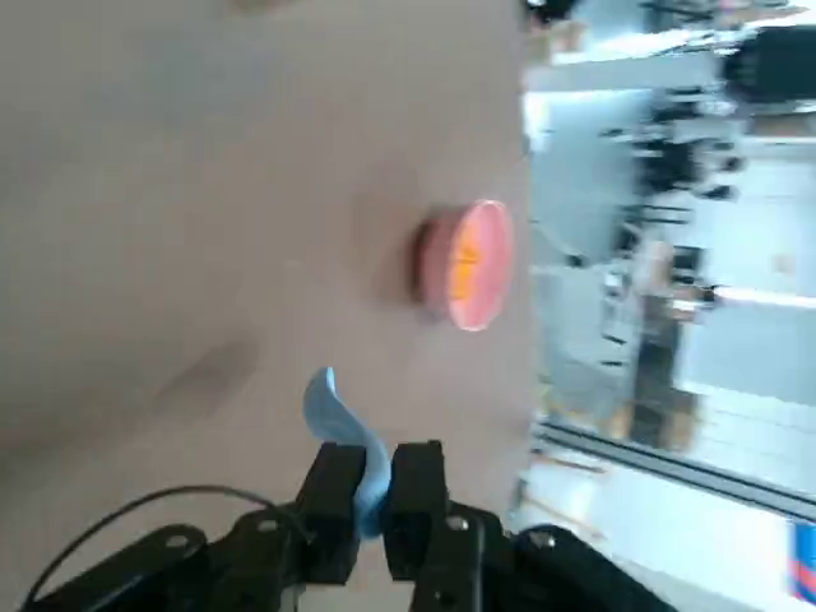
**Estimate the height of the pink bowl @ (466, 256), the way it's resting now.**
As it sits, the pink bowl @ (466, 256) is 5.5 cm tall.

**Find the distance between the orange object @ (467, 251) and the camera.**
The depth at the orange object @ (467, 251) is 54.7 cm.

